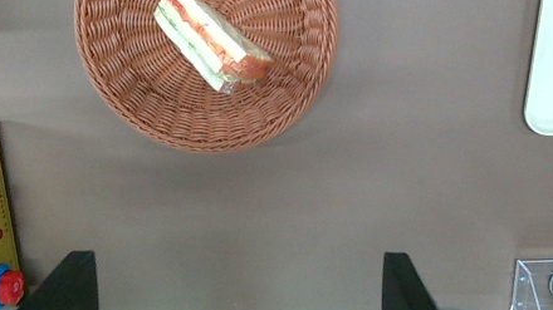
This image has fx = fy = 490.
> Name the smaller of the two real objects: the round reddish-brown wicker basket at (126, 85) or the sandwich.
sandwich
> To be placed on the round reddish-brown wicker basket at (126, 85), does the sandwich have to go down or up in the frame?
down
